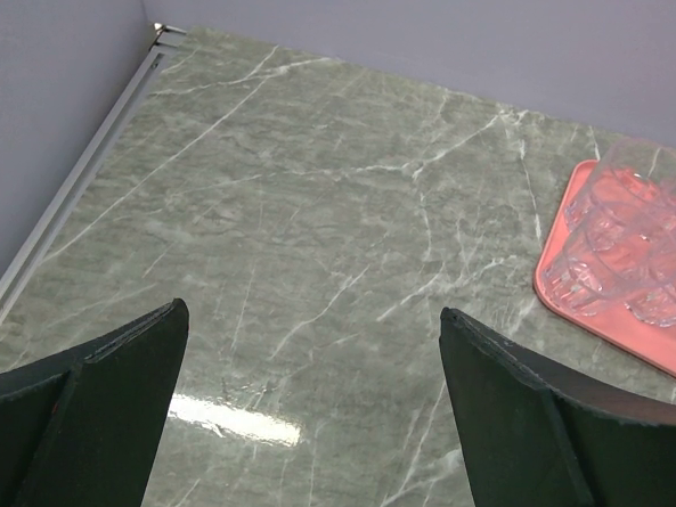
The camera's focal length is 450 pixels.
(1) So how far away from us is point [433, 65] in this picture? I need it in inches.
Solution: Around 22.2in
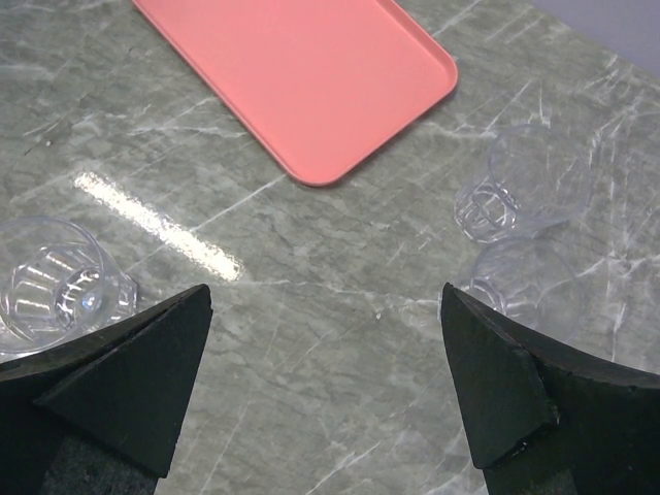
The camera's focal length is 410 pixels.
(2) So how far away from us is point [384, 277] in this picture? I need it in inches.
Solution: Around 14.3in
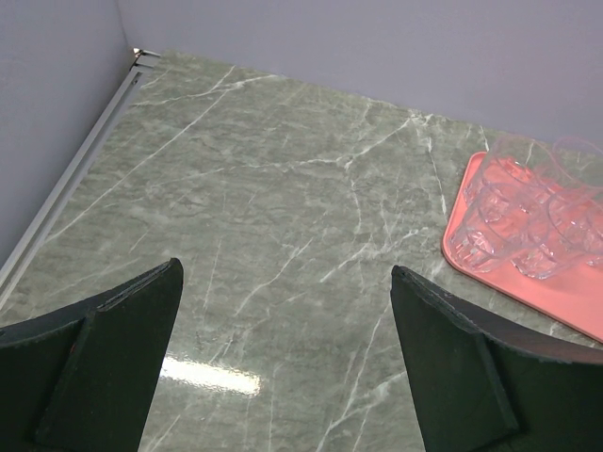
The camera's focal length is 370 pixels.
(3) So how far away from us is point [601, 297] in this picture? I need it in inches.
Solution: Around 18.4in
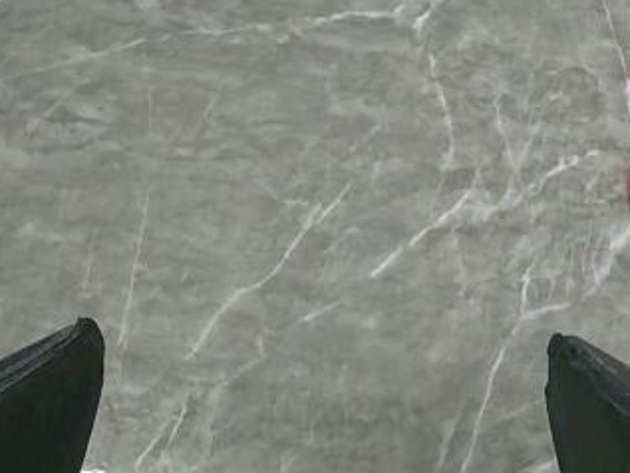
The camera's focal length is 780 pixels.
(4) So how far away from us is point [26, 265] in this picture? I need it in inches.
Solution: Around 15.5in
